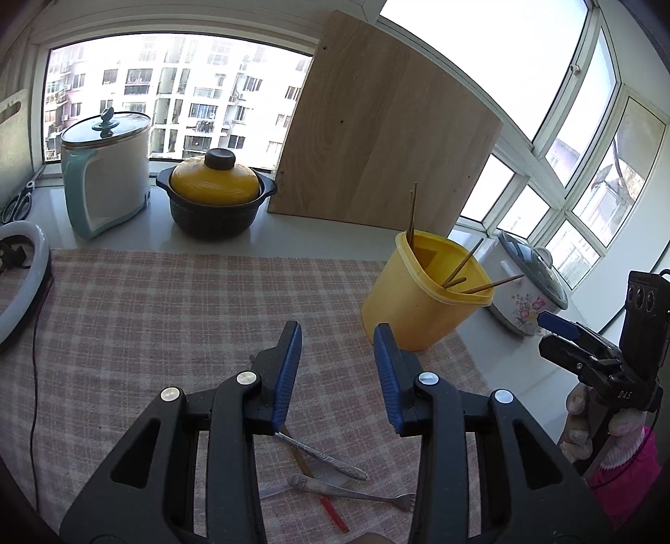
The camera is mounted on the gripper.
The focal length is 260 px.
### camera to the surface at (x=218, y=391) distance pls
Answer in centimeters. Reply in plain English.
The camera is separated from the surface at (x=218, y=391) by 6.8 centimeters.

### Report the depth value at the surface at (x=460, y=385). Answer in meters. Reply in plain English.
The depth of the surface at (x=460, y=385) is 0.342 meters.

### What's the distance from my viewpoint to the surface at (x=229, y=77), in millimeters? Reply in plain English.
The surface at (x=229, y=77) appears at a camera distance of 375 millimeters.

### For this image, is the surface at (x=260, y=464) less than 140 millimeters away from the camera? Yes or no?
No

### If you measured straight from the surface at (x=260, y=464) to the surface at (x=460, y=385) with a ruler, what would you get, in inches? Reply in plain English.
From the surface at (x=260, y=464) to the surface at (x=460, y=385) it is 12.3 inches.

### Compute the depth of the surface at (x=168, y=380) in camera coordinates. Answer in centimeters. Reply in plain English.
From the viewpoint of this photo, the surface at (x=168, y=380) is 20.4 centimeters away.

